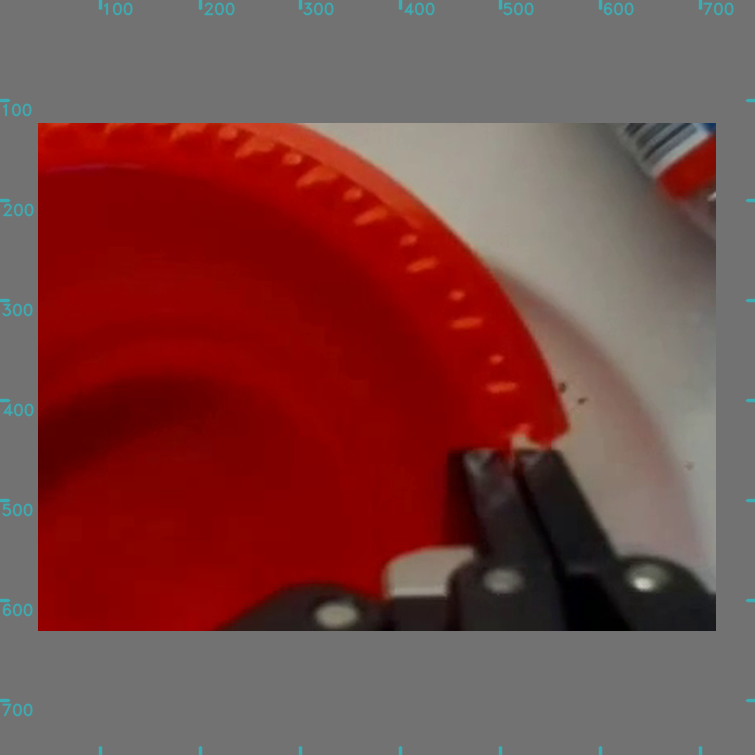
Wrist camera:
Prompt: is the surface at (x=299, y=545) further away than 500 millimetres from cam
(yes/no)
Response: No

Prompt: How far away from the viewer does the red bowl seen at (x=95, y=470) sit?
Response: ~226 millimetres

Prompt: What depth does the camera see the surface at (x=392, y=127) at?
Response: ~221 millimetres

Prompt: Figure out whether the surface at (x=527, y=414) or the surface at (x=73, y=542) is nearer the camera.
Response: The surface at (x=527, y=414)

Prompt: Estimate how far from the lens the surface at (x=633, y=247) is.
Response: ~218 millimetres

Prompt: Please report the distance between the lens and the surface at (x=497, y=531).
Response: ~143 millimetres

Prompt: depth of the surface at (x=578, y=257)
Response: ~220 millimetres

